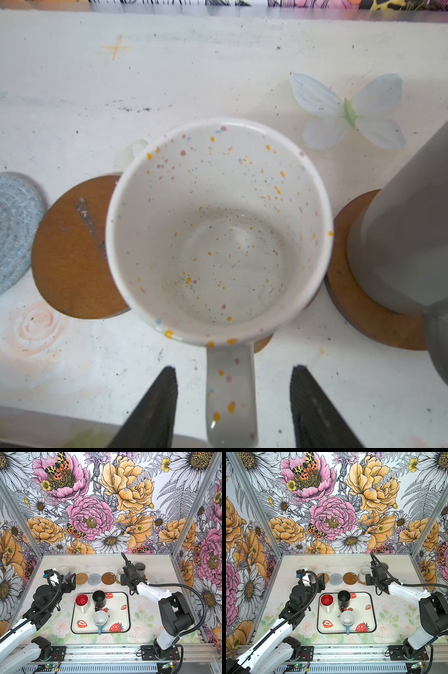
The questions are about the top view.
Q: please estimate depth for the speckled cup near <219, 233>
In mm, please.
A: From the viewpoint of this photo, the speckled cup near <219, 233> is 189 mm away.
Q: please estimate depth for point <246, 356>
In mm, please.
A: From the viewpoint of this photo, point <246, 356> is 97 mm away.
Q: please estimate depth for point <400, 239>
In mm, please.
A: From the viewpoint of this photo, point <400, 239> is 116 mm away.
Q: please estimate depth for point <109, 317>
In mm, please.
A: From the viewpoint of this photo, point <109, 317> is 187 mm away.
